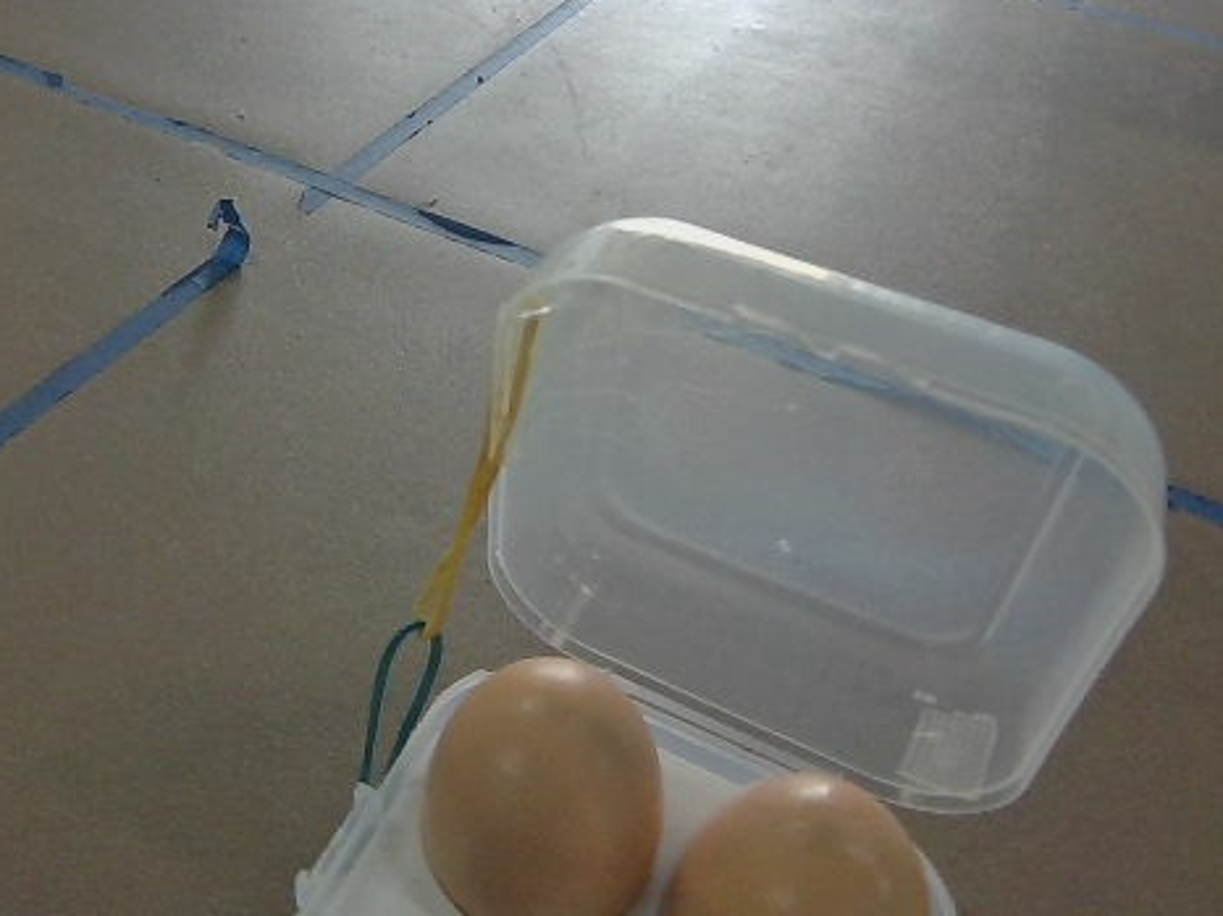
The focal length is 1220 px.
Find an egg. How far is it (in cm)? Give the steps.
Pixel: (544, 786)
Endpoints: (426, 786), (660, 786)
Apparent size = 660 − 426 = 234 px
Real size ≈ 4.1 cm
Depth = focal length × real size / apparent size = 1220 × 4.1 / 234 = 21.4 cm
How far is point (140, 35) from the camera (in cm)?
54.8
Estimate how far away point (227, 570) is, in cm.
30.6
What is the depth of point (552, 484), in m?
0.251
